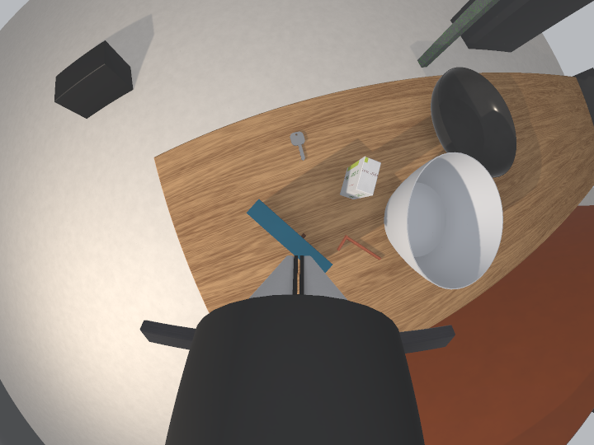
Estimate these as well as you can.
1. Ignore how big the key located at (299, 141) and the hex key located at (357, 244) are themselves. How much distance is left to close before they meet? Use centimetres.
15.2 centimetres
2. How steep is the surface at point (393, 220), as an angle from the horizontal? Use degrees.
78°
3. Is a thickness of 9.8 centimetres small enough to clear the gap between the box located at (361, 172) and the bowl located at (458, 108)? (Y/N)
Y
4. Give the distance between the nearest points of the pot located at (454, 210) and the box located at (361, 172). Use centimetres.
4.1 centimetres
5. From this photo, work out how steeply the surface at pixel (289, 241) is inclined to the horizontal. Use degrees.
0°
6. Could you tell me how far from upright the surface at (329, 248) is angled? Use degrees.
90°
